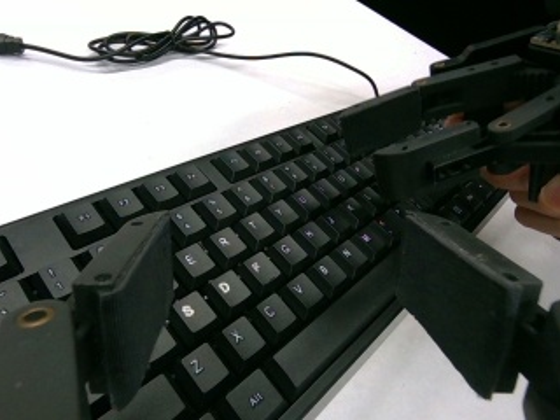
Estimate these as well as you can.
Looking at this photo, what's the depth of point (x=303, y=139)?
24.8 centimeters
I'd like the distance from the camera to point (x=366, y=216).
22.1 centimeters
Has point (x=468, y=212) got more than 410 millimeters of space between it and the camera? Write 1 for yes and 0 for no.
0
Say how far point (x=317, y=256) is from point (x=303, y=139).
9.0 centimeters
